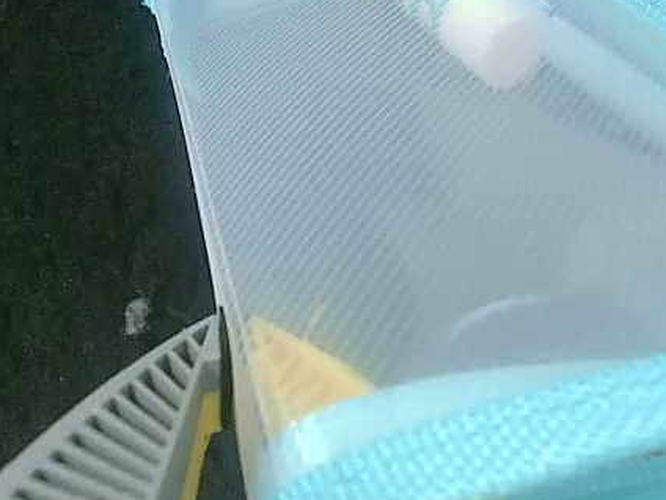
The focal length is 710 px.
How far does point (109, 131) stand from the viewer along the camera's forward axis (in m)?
0.259

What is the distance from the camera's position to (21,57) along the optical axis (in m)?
0.269

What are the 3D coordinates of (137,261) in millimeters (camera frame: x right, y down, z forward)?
(-70, 4, 254)

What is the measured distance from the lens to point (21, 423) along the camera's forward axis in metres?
0.248

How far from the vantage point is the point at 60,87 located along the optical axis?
10.52 inches

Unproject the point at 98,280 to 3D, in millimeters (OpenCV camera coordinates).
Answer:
(-84, 11, 253)

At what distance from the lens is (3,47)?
26.9 centimetres

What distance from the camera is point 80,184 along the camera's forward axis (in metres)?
0.261

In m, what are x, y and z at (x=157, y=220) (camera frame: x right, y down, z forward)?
(-0.063, -0.010, 0.255)

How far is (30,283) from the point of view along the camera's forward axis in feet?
0.828

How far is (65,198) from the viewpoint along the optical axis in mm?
261

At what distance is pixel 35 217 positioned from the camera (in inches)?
10.14
